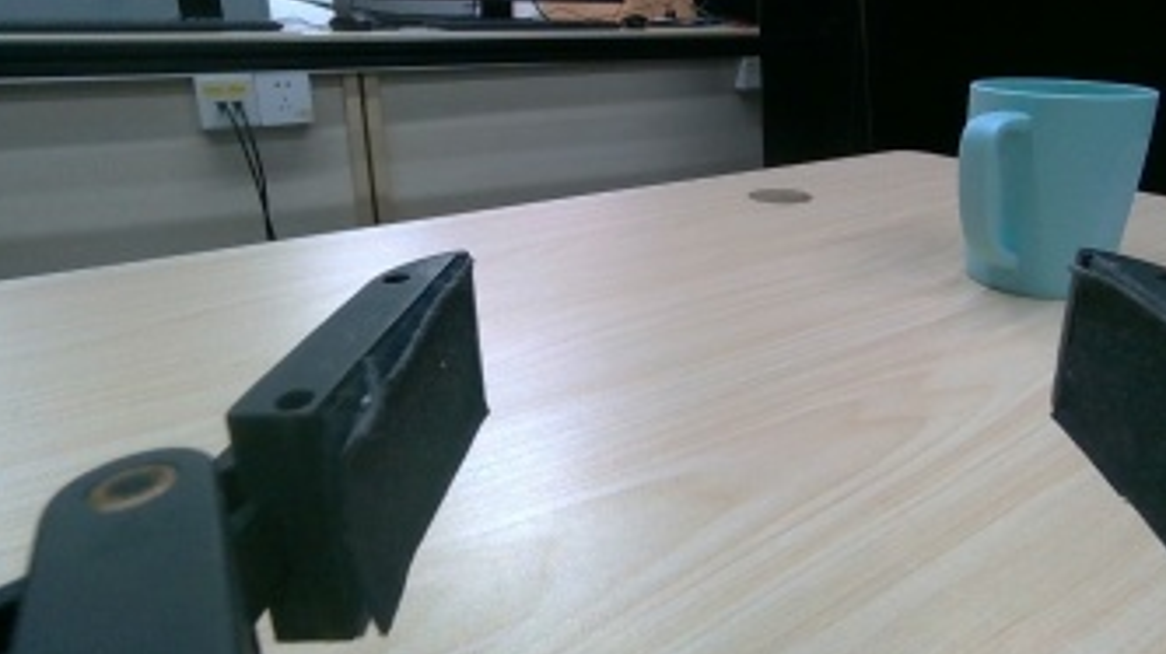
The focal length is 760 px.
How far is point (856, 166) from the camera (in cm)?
69.1
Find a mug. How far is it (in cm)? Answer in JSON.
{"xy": [1055, 131], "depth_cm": 34.4}
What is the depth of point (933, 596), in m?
0.184
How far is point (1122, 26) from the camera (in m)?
1.114
